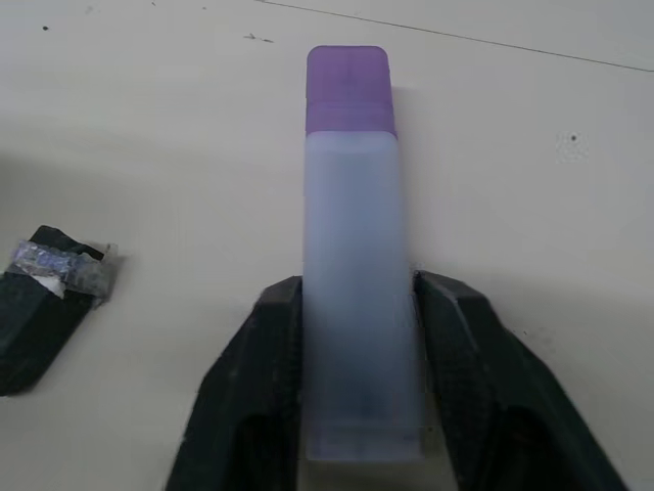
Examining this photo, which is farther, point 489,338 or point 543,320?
point 543,320

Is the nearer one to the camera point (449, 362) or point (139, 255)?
point (449, 362)

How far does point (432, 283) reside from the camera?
3.33 inches

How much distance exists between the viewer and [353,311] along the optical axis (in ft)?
0.277

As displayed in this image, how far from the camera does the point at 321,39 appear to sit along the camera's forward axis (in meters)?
0.163

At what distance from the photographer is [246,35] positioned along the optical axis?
0.535 feet

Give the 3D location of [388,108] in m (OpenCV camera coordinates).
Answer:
(0.018, -0.037, 0.108)

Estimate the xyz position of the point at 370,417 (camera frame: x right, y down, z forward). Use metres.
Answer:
(0.009, 0.033, 0.078)

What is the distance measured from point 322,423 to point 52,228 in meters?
0.088

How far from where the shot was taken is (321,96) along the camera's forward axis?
0.107 m

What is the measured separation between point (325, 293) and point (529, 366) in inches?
1.60

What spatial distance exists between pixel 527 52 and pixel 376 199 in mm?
119

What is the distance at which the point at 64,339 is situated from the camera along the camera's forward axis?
0.342 feet

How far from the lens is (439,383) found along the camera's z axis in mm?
78

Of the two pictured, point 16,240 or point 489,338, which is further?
point 16,240

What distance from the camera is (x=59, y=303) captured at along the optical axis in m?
0.100

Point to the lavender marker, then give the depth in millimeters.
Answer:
(355, 257), 90 millimeters

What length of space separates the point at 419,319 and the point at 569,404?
0.034 metres
